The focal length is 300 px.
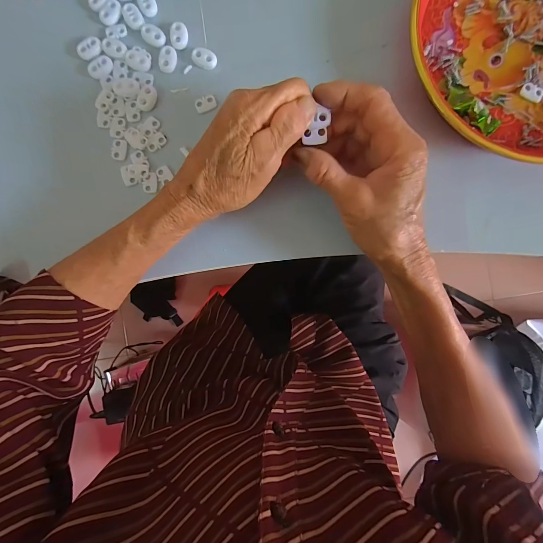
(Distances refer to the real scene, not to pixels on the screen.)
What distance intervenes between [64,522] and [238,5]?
44.7cm

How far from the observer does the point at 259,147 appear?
0.189 m

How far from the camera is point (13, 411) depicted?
0.202 metres

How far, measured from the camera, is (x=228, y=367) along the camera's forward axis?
35.4cm

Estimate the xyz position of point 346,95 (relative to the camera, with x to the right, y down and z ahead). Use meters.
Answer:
(0.049, -0.117, 0.196)

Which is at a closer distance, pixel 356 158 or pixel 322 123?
pixel 322 123

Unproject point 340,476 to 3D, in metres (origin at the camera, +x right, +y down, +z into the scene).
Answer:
(0.054, 0.159, 0.230)

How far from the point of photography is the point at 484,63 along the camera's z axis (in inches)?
9.98

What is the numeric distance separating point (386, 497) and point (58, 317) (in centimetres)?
27.3

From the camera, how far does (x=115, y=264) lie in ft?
0.705

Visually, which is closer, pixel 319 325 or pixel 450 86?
pixel 450 86

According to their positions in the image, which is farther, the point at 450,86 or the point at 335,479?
the point at 450,86

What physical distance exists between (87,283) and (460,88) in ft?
1.118

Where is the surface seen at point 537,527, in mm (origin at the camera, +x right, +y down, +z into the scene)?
(188, 181, 210)

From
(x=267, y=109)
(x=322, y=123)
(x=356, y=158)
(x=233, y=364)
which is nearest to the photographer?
(x=267, y=109)

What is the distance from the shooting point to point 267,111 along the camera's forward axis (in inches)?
7.43

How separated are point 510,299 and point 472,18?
988mm

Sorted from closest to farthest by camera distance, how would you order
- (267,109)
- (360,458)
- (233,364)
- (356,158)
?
(267,109)
(356,158)
(360,458)
(233,364)

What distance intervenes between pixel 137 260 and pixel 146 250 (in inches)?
0.45

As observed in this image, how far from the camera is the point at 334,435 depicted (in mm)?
289

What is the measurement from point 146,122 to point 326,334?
30.2cm

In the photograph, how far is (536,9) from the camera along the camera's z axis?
0.250 meters

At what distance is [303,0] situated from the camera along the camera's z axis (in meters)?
0.304
